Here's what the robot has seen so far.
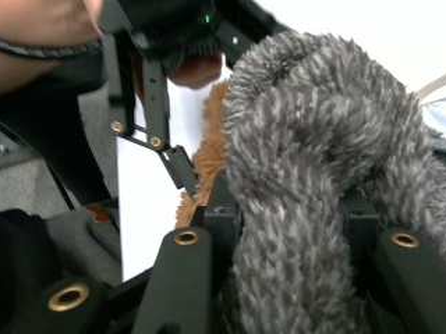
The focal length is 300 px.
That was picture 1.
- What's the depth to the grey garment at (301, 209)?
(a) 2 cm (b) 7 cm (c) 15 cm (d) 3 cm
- b
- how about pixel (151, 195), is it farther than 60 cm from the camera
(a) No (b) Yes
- a
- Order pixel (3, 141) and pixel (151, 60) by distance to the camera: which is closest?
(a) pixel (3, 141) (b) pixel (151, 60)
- b
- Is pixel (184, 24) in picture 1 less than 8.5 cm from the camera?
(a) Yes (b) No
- b
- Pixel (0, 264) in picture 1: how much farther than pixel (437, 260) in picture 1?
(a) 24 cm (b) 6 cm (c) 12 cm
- a
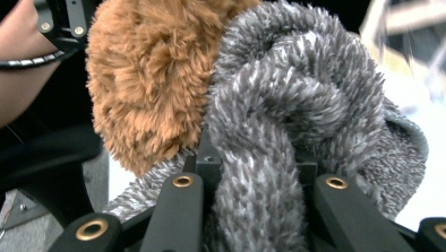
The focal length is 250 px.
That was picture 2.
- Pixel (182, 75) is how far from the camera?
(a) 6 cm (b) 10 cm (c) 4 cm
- b
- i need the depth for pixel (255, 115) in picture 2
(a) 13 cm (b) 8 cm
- b
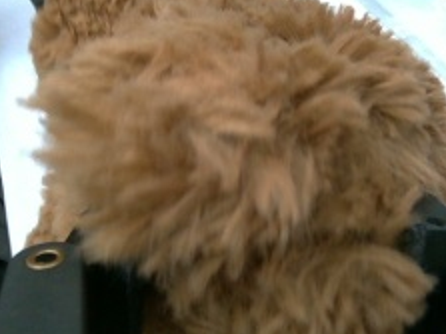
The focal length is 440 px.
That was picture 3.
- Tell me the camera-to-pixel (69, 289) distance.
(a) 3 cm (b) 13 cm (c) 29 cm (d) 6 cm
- d
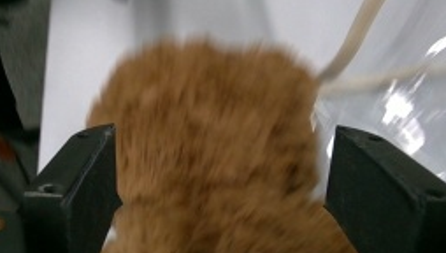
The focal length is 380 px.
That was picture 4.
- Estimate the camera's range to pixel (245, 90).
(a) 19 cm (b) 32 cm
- a
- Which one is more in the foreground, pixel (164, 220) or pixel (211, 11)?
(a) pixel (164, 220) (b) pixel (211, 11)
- a
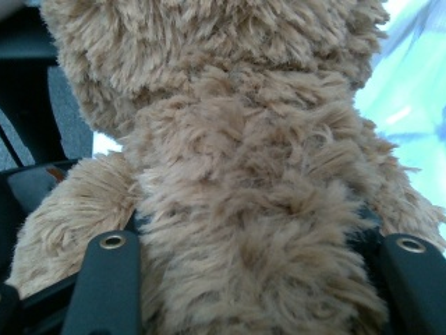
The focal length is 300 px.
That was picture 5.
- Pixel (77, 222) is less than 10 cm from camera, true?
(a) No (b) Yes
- b
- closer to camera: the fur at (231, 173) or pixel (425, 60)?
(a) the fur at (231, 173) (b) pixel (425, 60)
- a
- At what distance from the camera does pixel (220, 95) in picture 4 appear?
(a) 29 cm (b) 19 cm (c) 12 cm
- b
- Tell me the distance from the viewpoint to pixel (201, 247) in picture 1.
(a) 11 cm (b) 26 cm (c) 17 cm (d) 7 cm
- d
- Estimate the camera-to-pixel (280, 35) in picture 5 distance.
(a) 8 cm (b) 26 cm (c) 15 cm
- a
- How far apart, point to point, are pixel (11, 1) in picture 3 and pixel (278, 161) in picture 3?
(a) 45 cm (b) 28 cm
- a
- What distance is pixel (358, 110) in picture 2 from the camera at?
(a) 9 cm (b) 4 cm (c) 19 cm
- a
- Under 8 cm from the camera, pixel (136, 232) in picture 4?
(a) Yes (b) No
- b
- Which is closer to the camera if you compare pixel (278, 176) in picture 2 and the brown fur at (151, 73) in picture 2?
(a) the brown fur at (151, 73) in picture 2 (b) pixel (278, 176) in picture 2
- b
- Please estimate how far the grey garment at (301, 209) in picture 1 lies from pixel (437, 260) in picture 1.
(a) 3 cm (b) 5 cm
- a
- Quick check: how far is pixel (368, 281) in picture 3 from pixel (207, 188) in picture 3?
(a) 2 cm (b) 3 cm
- b
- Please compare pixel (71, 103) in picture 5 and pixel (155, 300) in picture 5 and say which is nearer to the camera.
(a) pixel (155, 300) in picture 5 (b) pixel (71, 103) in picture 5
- a
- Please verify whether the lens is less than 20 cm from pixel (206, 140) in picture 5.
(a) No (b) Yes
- b
